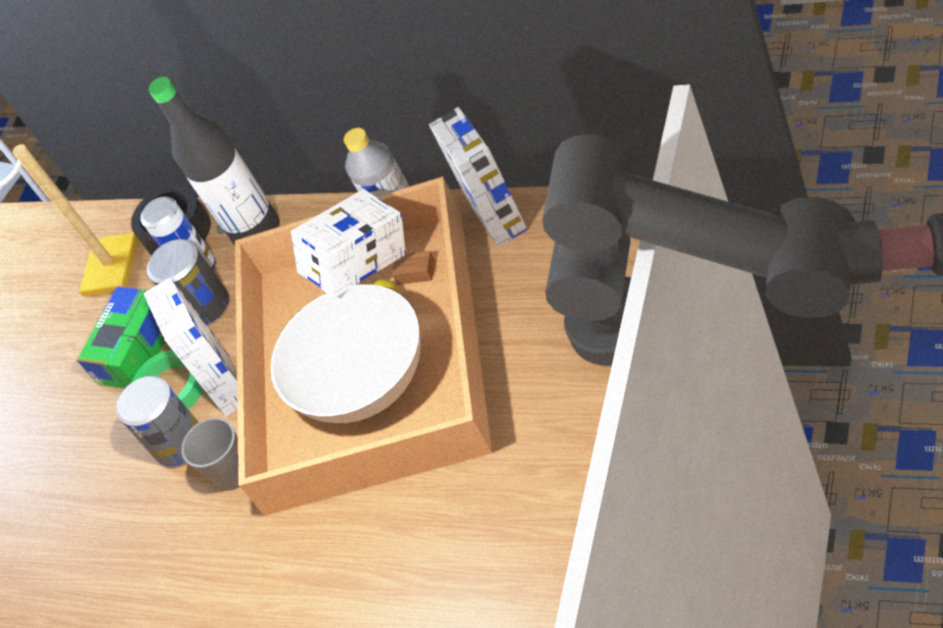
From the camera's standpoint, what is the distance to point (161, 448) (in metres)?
2.206

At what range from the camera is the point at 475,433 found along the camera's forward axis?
2.059 metres

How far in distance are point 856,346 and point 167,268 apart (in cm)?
135.3

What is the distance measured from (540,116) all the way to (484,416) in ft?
2.409

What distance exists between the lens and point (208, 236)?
2481mm

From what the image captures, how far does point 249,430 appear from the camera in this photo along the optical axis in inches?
85.27

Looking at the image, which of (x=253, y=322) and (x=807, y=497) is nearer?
(x=253, y=322)

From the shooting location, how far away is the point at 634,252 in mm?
2209

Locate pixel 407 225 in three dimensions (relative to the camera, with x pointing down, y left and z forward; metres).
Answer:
(-0.121, 0.087, 2.346)

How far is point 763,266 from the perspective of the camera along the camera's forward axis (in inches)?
73.19

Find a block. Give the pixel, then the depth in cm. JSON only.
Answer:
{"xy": [414, 268], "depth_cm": 228.1}

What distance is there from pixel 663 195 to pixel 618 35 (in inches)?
26.76

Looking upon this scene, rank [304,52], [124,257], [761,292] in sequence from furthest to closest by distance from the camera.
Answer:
[761,292]
[304,52]
[124,257]

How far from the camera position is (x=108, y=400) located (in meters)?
2.354

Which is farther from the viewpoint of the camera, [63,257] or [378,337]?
[63,257]

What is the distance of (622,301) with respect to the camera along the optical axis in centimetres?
206.9

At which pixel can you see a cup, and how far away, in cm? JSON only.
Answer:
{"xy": [213, 451], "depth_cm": 220.3}

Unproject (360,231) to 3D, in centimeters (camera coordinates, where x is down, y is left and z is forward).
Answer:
(-10.6, 14.1, 220.1)

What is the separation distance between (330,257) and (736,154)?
30.97 inches
